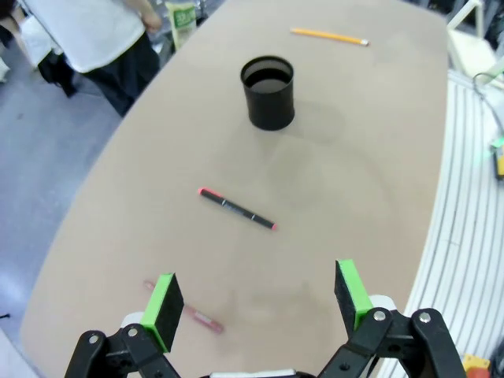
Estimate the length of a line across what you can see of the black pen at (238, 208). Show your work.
Real size ≈ 13.8 cm
Opposite edges: (199, 189), (276, 228)
Apparent size = sqrt((276 - 199)^2 + (228 - 189)^2) = 86 px
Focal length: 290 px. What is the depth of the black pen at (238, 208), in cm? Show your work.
Depth = focal length * real size / apparent size = 290 * 13.8 / 86 = 46.5 cm
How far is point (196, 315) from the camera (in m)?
0.39
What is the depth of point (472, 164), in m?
0.55
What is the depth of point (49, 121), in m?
1.96
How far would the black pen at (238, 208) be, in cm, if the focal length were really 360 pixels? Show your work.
Depth = focal length * real size / apparent size = 360 * 13.8 / 86 = 57.8 cm
